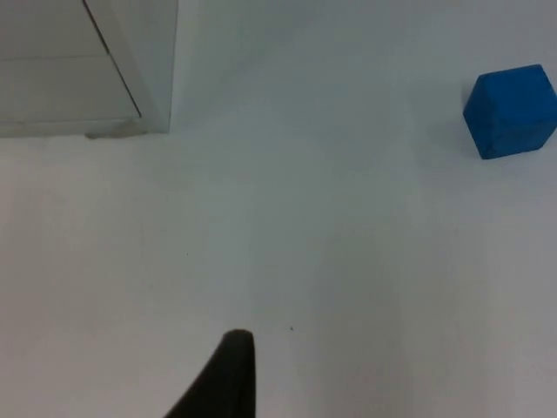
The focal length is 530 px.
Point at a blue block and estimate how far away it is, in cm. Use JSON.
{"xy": [511, 112], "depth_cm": 39.5}
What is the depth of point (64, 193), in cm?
44.5
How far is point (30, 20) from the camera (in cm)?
34.4
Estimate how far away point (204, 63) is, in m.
0.494
